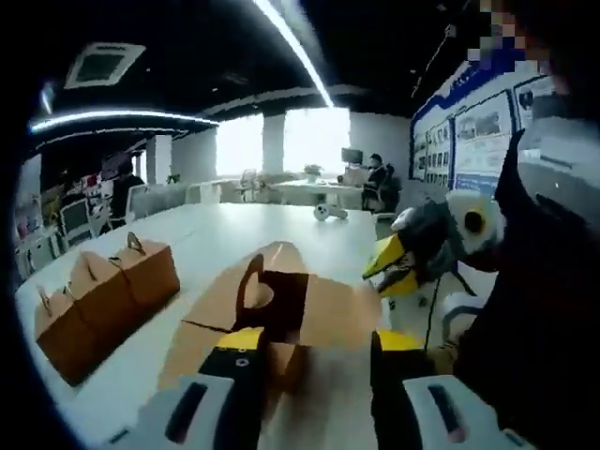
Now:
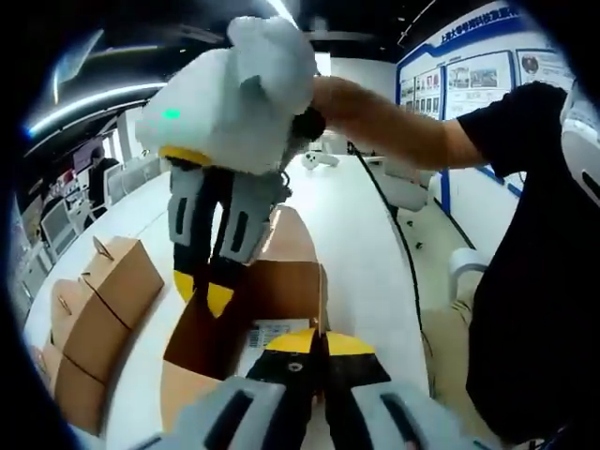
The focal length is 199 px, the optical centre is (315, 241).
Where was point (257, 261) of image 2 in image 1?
[264, 269]
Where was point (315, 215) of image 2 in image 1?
[319, 256]
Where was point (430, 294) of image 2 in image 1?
hidden
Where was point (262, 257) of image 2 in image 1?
[269, 267]
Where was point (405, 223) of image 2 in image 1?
hidden
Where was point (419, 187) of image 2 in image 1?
hidden
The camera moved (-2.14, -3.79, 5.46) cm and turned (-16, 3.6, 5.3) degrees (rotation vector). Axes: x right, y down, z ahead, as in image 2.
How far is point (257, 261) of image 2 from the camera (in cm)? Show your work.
Match in image 1: (264, 269)
Lens distortion: small
Corrected for the turn = (264, 269) rotated by (16, -3.6, -5.3) degrees = (251, 218)
Parallax in y = 218 - 261 = -43 px
Pixels from centre = 218 - 241 = -23 px
Depth = (focal length * move down - pixels from centre * move ahead) / parallax = (199 * (-3.79) - (-23) * 5.46) / (-43) = (-754.21 - (-125.58)) / (-43) = -628.63 / (-43) = 14.6 cm
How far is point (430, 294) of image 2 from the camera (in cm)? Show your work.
Match in image 1: hidden, so can't triangulate
Depth: about 105.5 cm
